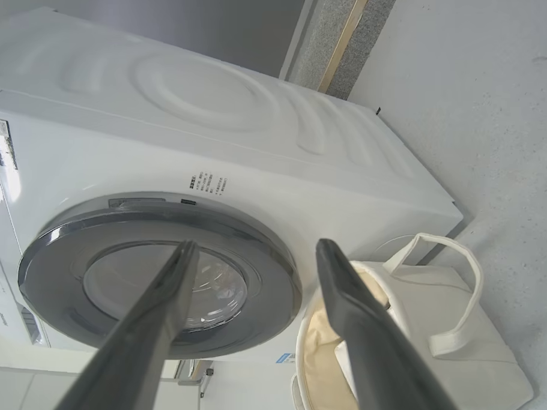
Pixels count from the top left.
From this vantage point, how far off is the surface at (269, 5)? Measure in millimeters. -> 1085
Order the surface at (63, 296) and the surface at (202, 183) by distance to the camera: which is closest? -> surface at (202, 183)
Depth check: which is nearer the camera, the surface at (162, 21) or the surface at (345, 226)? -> surface at (345, 226)
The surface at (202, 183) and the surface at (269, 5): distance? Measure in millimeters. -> 988
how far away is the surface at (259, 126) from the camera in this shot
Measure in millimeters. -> 499
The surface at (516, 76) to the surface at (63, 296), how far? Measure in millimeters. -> 902
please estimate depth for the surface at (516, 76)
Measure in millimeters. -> 528
